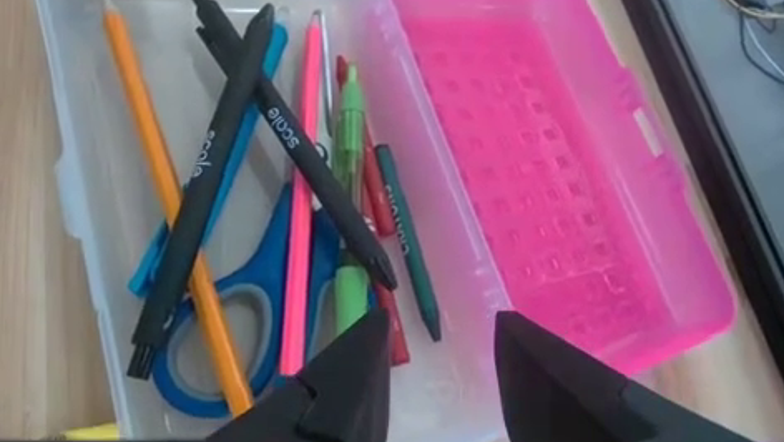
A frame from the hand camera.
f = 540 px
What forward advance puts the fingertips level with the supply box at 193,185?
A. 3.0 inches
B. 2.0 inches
A.
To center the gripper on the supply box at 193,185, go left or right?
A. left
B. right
A.
